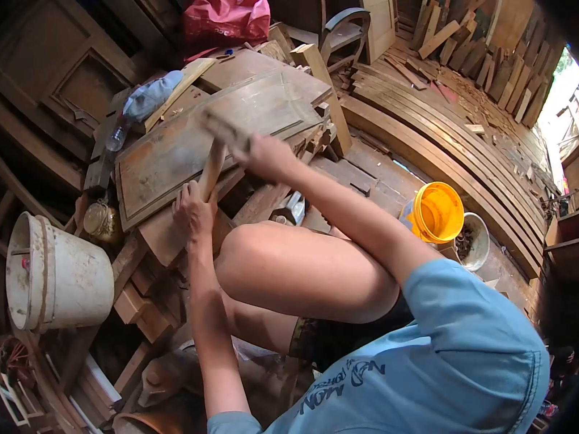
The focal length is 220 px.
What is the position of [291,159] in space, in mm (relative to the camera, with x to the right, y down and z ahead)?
(4, -100, 378)

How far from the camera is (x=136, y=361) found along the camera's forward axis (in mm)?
532

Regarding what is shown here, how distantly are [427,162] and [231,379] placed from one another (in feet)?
4.551

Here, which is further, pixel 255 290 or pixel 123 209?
pixel 123 209

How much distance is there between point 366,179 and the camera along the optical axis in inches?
47.57

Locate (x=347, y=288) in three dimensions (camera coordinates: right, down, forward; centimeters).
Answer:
(7.4, 8.9, 26.4)

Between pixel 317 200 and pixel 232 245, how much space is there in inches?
6.05

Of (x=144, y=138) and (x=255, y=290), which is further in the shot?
(x=144, y=138)

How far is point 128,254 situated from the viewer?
1.603 ft

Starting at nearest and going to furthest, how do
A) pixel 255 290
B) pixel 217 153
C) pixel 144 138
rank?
1. pixel 255 290
2. pixel 217 153
3. pixel 144 138

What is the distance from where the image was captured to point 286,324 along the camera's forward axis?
47.4cm

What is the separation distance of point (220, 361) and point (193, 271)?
0.178m

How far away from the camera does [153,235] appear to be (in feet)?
1.511

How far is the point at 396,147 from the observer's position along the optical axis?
1.202 metres

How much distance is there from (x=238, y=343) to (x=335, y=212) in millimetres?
944

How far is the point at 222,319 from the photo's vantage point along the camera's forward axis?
36.5 centimetres

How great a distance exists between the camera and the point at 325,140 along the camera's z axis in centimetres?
84.2

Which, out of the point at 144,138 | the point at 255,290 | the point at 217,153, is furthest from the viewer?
the point at 144,138

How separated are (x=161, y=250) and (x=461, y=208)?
112.8 cm

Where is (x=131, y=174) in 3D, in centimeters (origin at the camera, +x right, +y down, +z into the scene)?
(-43.3, -12.2, 49.2)

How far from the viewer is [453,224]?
83.7 cm

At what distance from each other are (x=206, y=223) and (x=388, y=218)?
332 millimetres
